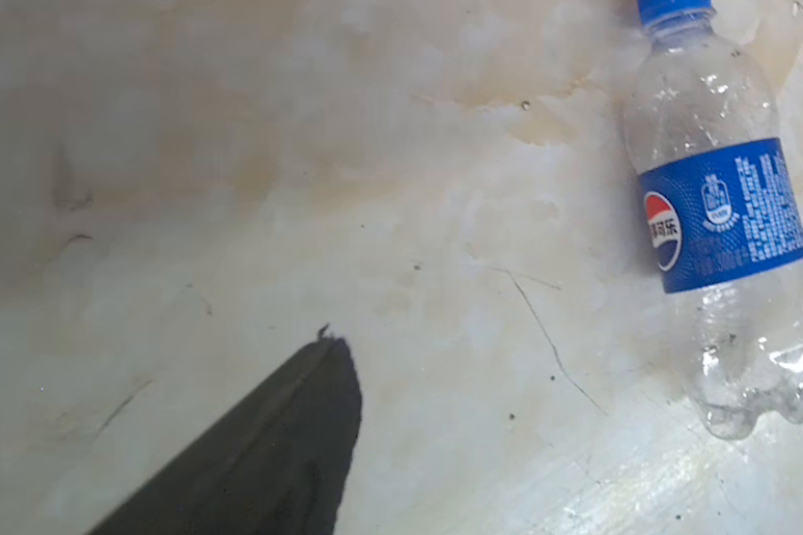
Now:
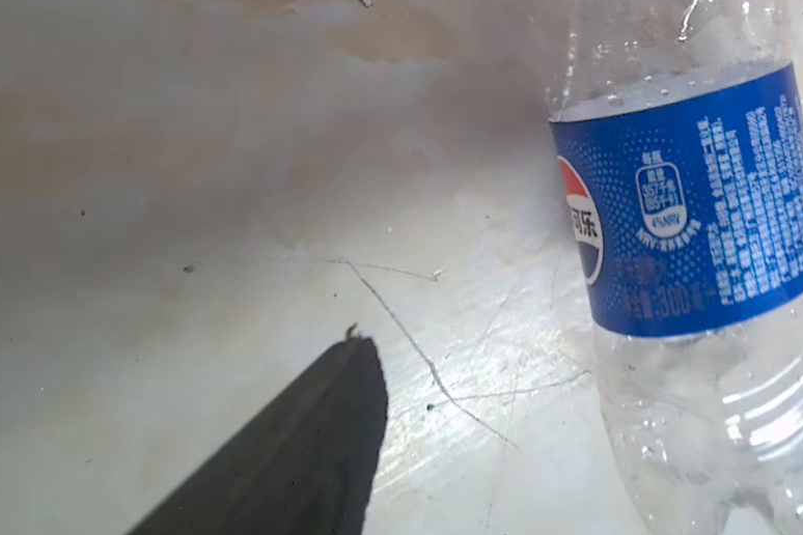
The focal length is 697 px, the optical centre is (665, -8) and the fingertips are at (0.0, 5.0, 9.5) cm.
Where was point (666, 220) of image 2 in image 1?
[719, 214]
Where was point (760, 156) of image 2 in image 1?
[769, 181]
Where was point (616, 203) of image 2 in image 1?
[689, 207]
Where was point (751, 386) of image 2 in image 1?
[773, 330]
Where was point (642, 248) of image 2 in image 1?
[706, 231]
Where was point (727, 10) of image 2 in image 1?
[746, 103]
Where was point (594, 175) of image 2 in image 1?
[675, 193]
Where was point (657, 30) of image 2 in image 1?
[708, 113]
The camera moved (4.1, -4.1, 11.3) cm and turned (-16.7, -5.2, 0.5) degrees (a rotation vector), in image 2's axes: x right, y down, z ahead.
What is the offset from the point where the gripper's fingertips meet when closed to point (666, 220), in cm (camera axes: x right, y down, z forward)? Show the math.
Match in image 1: (719, 214)
Lens distortion: small
Corrected for the turn = (719, 214) rotated by (16.7, 5.2, -0.5) degrees = (781, 4)
Shift in y = 4 − 220 = -216 px
Pixels from centre = 4 − (-8) = 12 px
Depth = (focal length × move down − pixels from centre × move ahead) / shift = (697 × (-4.1) − 12 × 11.3) / (-216) = (-2857.7 − 135.6) / (-216) = -2993.3 / (-216) = 13.9 cm
Right of the camera ≈ 0.0 cm
Down from the camera ≈ 4.3 cm
From the fingertips = (right, down, depth) − fingertips = (0.0, 4.3, 13.9) − (0.0, 5.0, 9.5) = (0.0, -0.7, 4.4) cm
If I closed now, would that point be between the fingertips? no
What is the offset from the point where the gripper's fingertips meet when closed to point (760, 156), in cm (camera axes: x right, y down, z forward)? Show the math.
Match in image 1: (769, 181)
Lens distortion: small
Corrected for the turn = (769, 181) rotated by (16.7, 5.2, -0.5) degrees = (831, -26)
Shift in y = -26 − 156 = -182 px
Pixels from centre = -26 − (-8) = -18 px
Depth = (focal length × move down − pixels from centre × move ahead) / shift = (697 × (-4.1) − (-18) × 11.3) / (-182) = (-2857.7 − (-203.4)) / (-182) = -2654.3 / (-182) = 14.6 cm
Right of the camera ≈ 2.0 cm
Down from the camera ≈ 3.2 cm
From the fingertips = (right, down, depth) − fingertips = (2.0, 3.2, 14.6) − (0.0, 5.0, 9.5) = (2.0, -1.8, 5.1) cm
If I closed now, would that point be between the fingertips? no
